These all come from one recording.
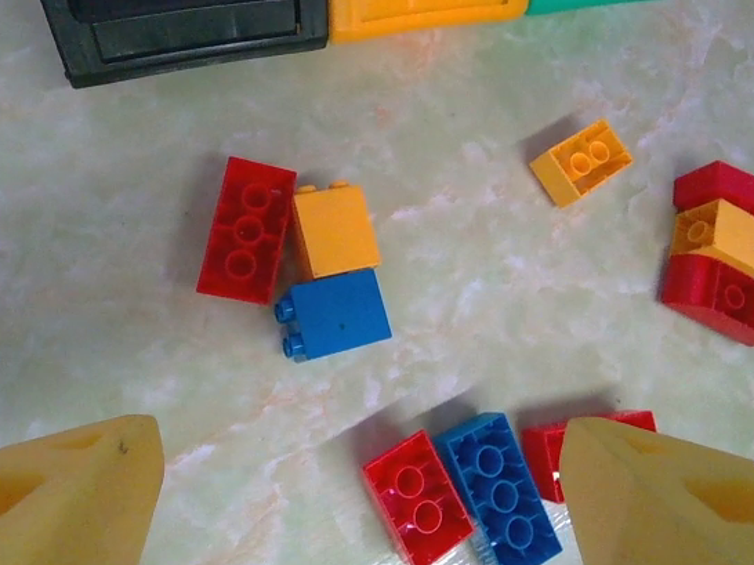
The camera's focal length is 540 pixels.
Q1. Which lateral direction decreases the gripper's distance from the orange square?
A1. Right.

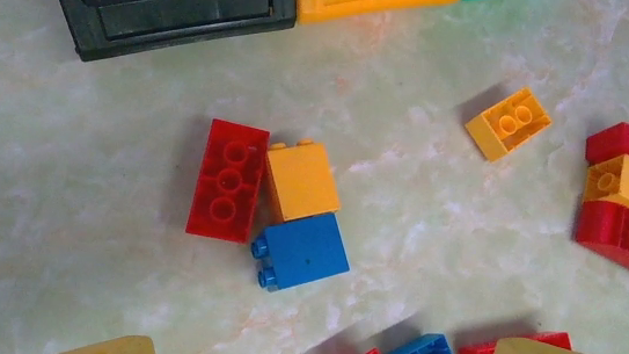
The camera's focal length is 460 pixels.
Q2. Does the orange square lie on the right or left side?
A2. Right.

